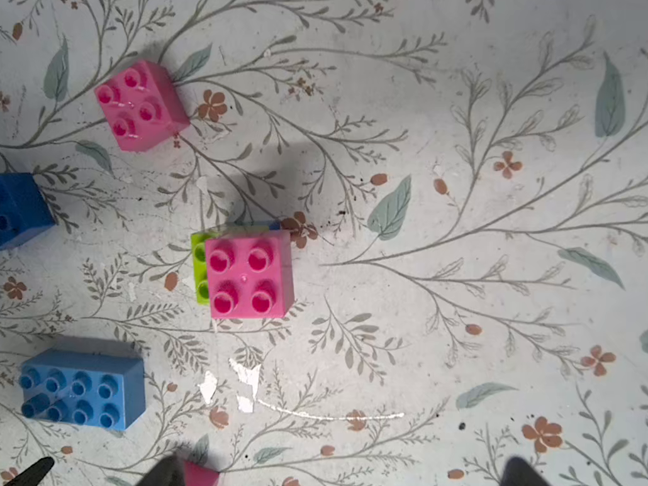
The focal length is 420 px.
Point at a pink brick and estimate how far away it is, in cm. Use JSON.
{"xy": [139, 103], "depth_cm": 20.4}
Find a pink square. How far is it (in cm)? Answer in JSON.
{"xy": [198, 478], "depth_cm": 24.6}
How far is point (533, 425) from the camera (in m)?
0.224
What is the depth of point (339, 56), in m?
0.211
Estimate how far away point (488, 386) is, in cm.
22.4
